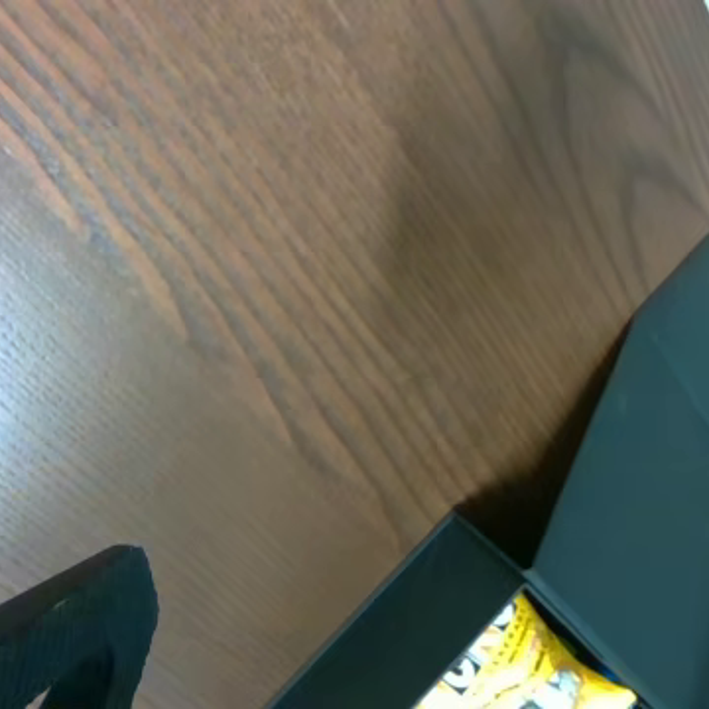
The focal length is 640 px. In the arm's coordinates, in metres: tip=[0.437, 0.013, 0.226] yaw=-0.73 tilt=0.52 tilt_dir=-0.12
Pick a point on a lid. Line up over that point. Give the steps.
Lid: at (702, 432)
Where the gripper would land: (228, 349)
Gap right in the picture ≈ 0.299 m
Gap up in the picture ≈ -0.070 m
Picture right, in the arm's axes = (cos(yaw), sin(yaw)) = (cos(-0.73), sin(-0.73)) = (0.745, -0.667)
Picture up, in the arm's axes = (-sin(yaw), cos(yaw)) = (0.667, 0.745)
Move = gap right × picture right + gap up × picture up = 0.299 × (0.745, -0.667) + (-0.070) × (0.667, 0.745) = (0.176, -0.252) m
New position = tip + move = (0.437, 0.013) + (0.176, -0.252) = (0.613, -0.239) m
Length of the move = √(0.176² + (-0.252)²) = 0.307 m
Lined up before moving (within 0.02 m)? 0.307 ≥ 0.02, so no
